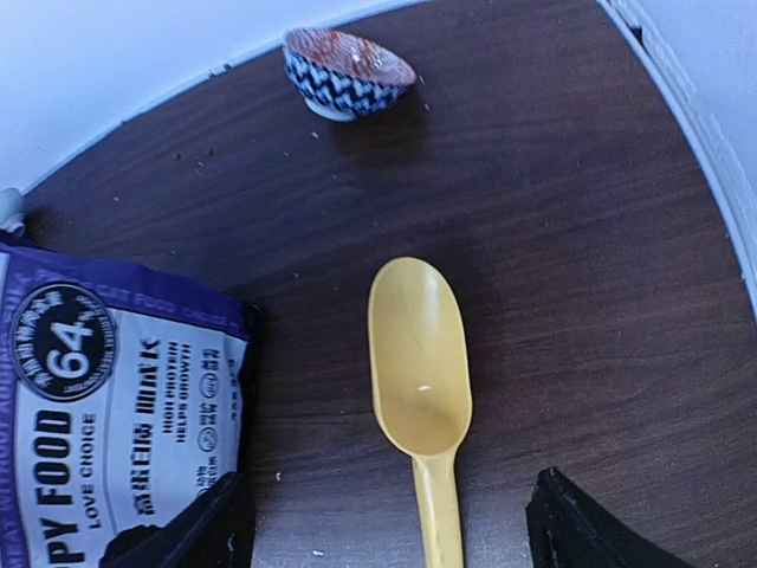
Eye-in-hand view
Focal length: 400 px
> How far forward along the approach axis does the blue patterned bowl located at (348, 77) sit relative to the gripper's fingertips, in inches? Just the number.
9
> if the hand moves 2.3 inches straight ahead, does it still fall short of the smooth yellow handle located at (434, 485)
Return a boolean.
true
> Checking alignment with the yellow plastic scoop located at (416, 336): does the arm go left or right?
right
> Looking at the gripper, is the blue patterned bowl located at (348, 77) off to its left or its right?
left
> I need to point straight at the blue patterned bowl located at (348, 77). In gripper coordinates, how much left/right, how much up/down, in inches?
left: 1 / up: 5
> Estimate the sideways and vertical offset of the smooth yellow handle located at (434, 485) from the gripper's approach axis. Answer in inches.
right: 1 / down: 4
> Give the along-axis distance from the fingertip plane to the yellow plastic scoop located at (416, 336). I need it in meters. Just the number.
0.15
